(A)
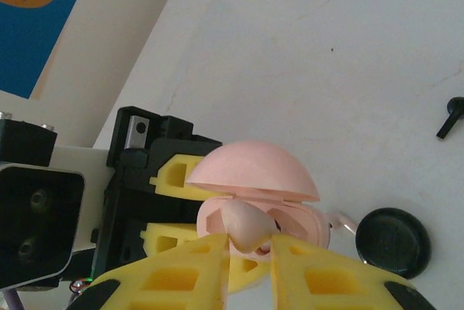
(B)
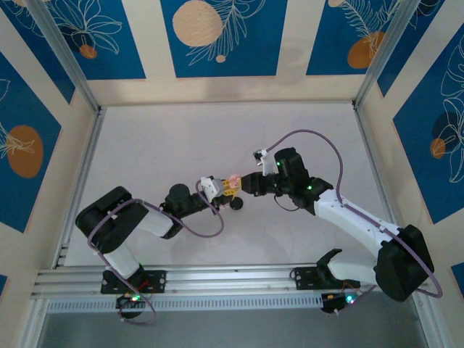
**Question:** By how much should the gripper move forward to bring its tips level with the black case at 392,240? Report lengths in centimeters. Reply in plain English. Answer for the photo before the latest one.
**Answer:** 8.5 cm ahead.

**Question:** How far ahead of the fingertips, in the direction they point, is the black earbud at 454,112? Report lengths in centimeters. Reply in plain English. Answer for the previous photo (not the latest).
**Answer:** 13.3 cm from the fingertips.

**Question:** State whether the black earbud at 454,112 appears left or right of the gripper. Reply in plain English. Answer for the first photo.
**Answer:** Easy: right.

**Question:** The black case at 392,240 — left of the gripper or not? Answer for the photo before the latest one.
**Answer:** No

